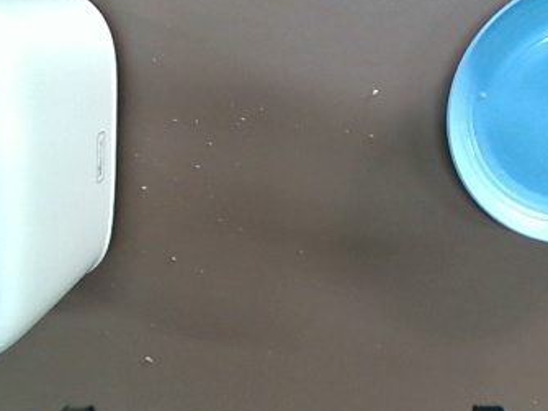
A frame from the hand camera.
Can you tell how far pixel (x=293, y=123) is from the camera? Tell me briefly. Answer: 48.9 cm.
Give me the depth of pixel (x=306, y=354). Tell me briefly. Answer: The depth is 55.3 cm.
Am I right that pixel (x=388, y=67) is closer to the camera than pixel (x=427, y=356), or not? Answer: Yes.
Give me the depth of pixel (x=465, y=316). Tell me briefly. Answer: Looks like 52.4 cm.
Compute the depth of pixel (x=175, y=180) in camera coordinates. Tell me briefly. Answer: That's 51.5 cm.
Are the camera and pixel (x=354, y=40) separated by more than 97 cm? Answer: No.
